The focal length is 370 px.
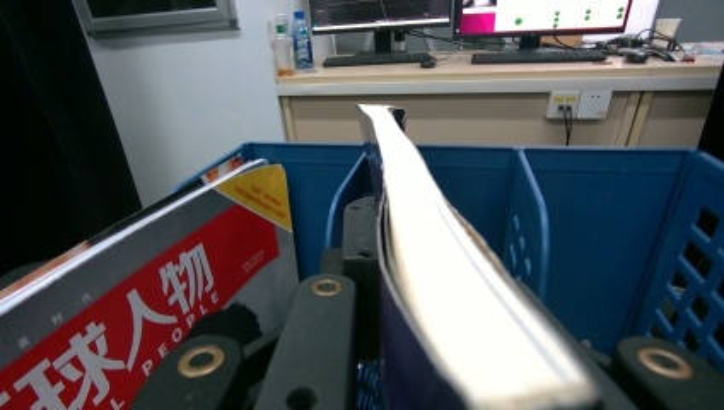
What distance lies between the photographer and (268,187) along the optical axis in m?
0.229

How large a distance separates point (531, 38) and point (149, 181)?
5.709ft

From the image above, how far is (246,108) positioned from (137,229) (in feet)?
4.435

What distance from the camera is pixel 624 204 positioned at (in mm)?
201

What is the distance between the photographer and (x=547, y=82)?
3.761 ft

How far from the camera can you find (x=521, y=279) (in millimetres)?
171

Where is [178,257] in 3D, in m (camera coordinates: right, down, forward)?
(-0.086, 0.025, 0.175)

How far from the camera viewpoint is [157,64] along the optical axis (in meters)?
1.393

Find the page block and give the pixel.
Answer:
(444, 257)

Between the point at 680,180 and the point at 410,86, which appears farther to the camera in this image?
the point at 410,86

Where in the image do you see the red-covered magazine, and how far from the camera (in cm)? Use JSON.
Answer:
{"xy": [128, 299], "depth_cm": 14.9}

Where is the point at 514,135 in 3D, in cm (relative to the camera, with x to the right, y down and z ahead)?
(52.3, -23.4, 125.4)

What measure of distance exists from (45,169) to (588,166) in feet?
5.431

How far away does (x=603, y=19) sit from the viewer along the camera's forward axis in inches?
51.98

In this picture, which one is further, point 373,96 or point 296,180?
point 373,96

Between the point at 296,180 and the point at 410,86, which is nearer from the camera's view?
the point at 296,180

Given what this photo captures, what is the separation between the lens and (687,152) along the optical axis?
0.183 m

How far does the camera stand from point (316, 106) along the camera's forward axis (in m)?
1.369

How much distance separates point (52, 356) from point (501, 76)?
4.215ft
